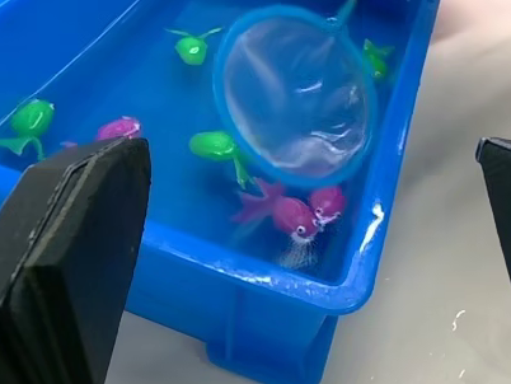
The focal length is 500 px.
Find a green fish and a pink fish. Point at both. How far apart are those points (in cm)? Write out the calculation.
Green fish: pixel (214, 144), depth ≈ 21.0 cm
Pink fish: pixel (327, 201), depth ≈ 21.0 cm
Difference in the image plane ≈ 5.3 cm
Depth difference = 21.0 − 21.0 = 0.0 cm
Straight-line distance = √(difference in the image plane² + depth difference²) = √(5.3² + 0.0²) = 5.3 cm
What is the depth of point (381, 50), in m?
0.318
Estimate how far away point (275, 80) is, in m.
0.211
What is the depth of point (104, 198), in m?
0.071
